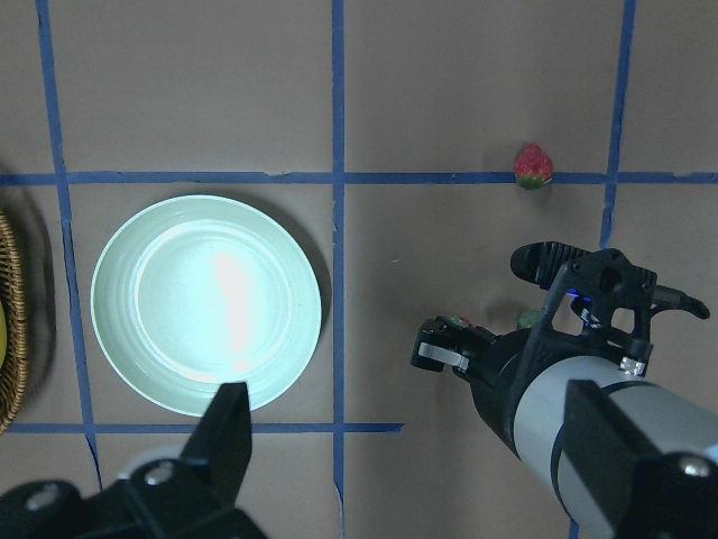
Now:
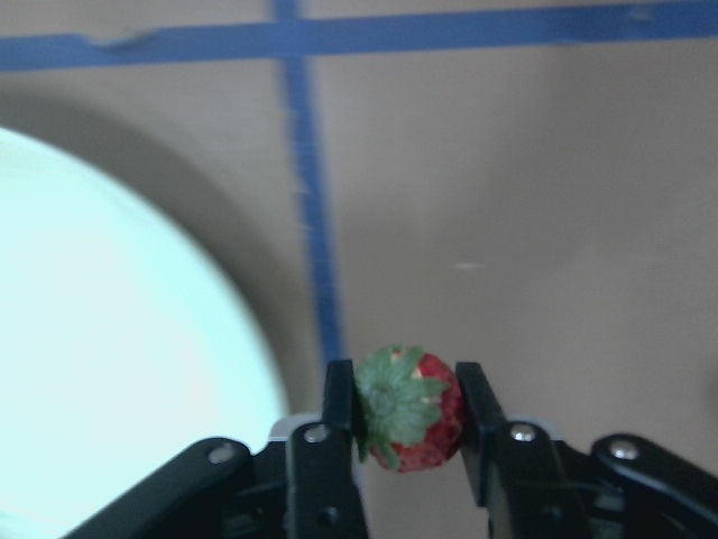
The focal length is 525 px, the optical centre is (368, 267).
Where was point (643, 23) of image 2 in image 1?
[451, 181]
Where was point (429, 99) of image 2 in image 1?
[382, 201]
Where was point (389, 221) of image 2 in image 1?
[366, 243]
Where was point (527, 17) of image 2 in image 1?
[414, 177]
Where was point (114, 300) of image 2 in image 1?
[256, 269]
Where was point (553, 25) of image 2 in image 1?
[423, 180]
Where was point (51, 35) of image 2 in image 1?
[252, 171]
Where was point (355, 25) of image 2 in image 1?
[358, 175]
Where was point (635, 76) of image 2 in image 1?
[450, 198]
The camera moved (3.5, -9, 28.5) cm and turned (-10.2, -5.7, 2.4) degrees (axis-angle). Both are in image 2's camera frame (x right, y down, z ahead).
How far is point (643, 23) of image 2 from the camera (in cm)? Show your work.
Same point in image 1: (451, 181)
Lens distortion: small
Without the rotation = (451, 181) rotated by (10.2, 5.7, -2.4) degrees = (505, 73)
Shift in x = 505 - 643 = -138 px
Pixels from centre = 505 - 368 = 137 px
Depth = (focal length * move right - pixels from centre * move ahead) / shift = (525 * 3.5 - 137 * 28.5) / (-138) = (1837.5 - 3904.5) / (-138) = -2067 / (-138) = 15.0 cm
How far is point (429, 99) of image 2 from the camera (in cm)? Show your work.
Same point in image 1: (382, 201)
Lens distortion: small
Without the rotation = (382, 201) rotated by (10.2, 5.7, -2.4) degrees = (431, 100)
Shift in x = 431 - 429 = 2 px, too small to triangulate
Depth by eye ≈ 15.9 cm
